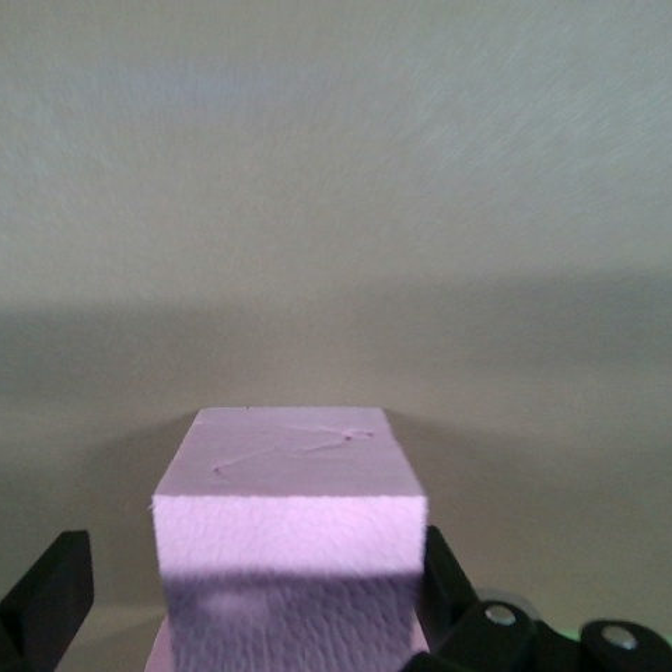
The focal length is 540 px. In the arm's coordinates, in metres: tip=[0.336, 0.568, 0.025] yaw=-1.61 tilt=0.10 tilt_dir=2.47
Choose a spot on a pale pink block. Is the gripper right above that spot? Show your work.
Pale pink block: pixel (286, 525)
Where the gripper would land: (253, 535)
Error right in the picture ≈ 0.013 m
Error up in the picture ≈ 0.026 m
Picture right, in the arm's axes = (cos(yaw), sin(yaw)) = (cos(-1.61), sin(-1.61)) = (-0.039, -0.999)
Picture up, in the arm's axes = (-sin(yaw), cos(yaw)) = (0.999, -0.039)
Move = error right × picture right + error up × picture up = 0.013 × (-0.039, -0.999) + 0.026 × (0.999, -0.039) = (0.025, -0.014) m
New position = tip + move = (0.336, 0.568) + (0.025, -0.014) = (0.361, 0.554) m
Distance to move = √(0.025² + (-0.014)²) = 0.029 m
Lined up (within 0.02 m)? 0.029 ≥ 0.02, so no
